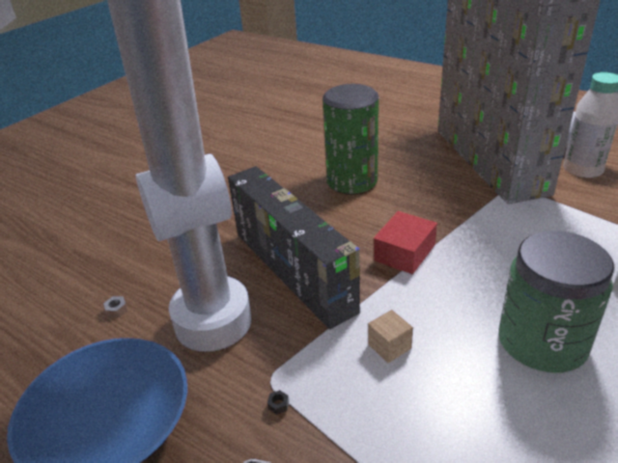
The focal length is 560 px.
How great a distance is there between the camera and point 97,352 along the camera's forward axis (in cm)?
49.0

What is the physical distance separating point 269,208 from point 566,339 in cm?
28.1

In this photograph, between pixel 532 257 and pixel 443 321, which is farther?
pixel 443 321

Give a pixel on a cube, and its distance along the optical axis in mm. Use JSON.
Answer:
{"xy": [390, 336], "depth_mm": 472}

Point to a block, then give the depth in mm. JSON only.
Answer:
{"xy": [405, 242], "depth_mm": 567}

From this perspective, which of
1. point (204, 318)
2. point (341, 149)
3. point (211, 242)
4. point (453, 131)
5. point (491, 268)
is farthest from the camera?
point (453, 131)

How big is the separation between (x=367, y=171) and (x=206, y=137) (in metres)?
0.295

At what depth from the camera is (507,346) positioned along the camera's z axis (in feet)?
1.559

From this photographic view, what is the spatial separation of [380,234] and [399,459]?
0.771 ft

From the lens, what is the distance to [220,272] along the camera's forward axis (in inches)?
19.12

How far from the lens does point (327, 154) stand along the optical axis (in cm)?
68.5

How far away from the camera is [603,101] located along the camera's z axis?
25.52 inches

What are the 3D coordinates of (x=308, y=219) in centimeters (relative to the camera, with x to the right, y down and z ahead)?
(0.0, -1.1, 52.5)

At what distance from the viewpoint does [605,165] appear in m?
0.720

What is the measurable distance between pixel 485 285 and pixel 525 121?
0.610ft

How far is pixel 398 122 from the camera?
854 mm

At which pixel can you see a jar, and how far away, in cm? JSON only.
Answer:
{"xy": [555, 300], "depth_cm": 41.8}

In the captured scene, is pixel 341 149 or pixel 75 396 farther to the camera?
pixel 341 149

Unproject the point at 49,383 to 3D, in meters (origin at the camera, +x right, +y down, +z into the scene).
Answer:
(-0.216, 0.127, 0.468)

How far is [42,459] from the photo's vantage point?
1.374 ft

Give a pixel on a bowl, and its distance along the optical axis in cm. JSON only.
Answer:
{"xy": [99, 405], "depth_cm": 46.5}
